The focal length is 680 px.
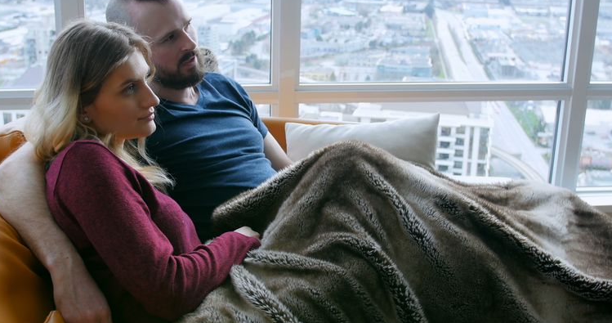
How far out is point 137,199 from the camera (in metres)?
1.29

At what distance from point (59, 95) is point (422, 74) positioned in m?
1.83

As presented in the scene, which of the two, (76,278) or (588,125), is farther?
(588,125)

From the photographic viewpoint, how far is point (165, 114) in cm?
192

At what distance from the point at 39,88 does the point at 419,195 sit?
851 millimetres

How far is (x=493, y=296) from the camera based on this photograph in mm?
1322

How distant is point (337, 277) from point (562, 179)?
2129 mm

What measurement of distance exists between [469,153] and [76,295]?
83.7 inches

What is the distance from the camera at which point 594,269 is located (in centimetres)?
145

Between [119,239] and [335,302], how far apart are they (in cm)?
41

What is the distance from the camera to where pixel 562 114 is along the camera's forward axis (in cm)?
302

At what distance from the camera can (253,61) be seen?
2741mm

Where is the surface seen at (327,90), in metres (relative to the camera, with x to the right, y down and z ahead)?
(0.09, -0.29, 2.78)

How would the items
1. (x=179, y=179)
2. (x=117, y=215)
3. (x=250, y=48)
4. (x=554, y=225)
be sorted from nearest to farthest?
(x=117, y=215) < (x=554, y=225) < (x=179, y=179) < (x=250, y=48)

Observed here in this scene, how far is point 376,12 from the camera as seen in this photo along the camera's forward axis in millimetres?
2839

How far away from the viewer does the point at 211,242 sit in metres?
1.43

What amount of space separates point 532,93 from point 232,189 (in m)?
1.66

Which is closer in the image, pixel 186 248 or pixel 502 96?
pixel 186 248

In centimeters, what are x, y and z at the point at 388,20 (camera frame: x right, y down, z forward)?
(35, -59, 285)

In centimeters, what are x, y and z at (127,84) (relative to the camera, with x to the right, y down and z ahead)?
(-38, -16, 145)

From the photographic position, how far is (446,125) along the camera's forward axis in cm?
298

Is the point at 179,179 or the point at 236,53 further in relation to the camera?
the point at 236,53

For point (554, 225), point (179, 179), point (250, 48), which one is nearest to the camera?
point (554, 225)
